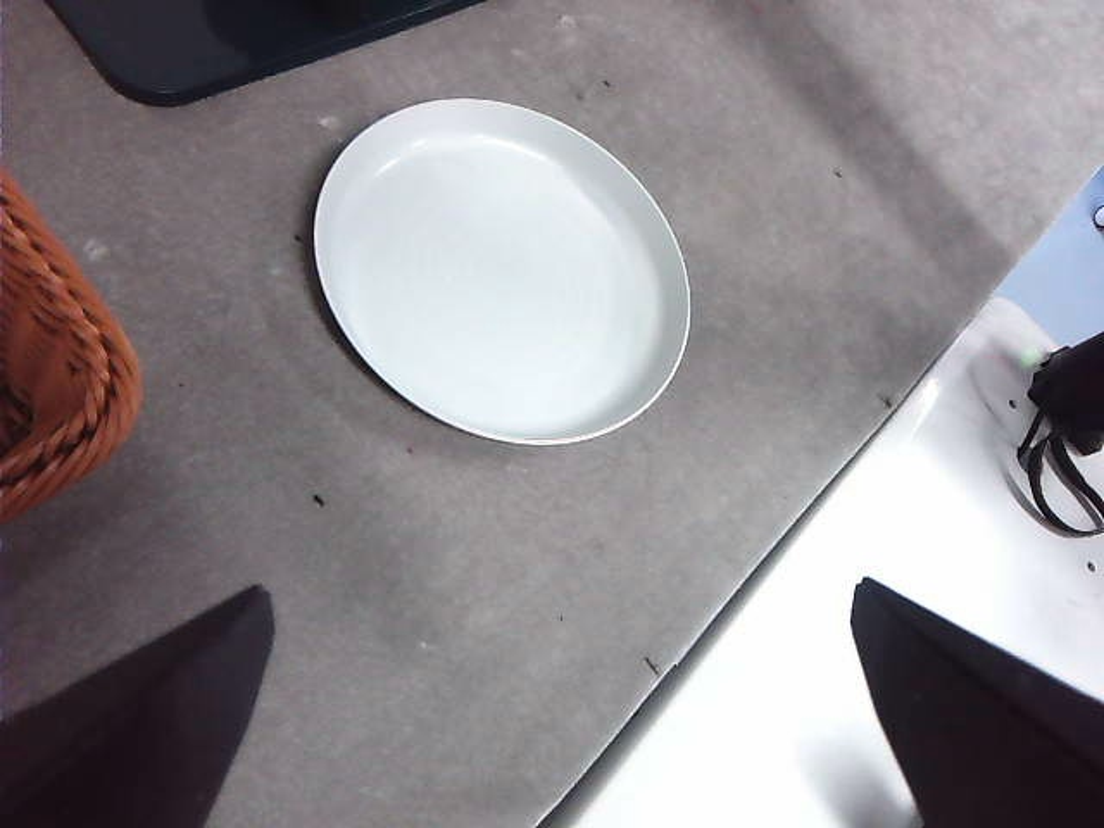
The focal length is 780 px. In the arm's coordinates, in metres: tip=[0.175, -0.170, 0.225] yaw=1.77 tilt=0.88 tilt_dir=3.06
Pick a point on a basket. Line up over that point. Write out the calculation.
Basket: pixel (61, 371)
Going straight down, the gripper lands at: (396, 734)
Error right in the image ≈ -0.126 m
Error up in the image ≈ 0.100 m
Image right, in the arm's axes = (cos(yaw), sin(yaw)) = (cos(1.77), sin(1.77)) = (-0.198, 0.980)
Image up, in the arm's axes = (-sin(yaw), cos(yaw)) = (-0.980, -0.198)
Move = error right × image right + error up × image up = -0.126 × (-0.198, 0.980) + 0.100 × (-0.980, -0.198) = (-0.073, -0.143) m
Target = tip + move = (0.175, -0.170) + (-0.073, -0.143) = (0.102, -0.313) m
Length of the move = √((-0.073)² + (-0.143)²) = 0.161 m
Lined up already (within 0.02 m)? 0.161 ≥ 0.02, so no
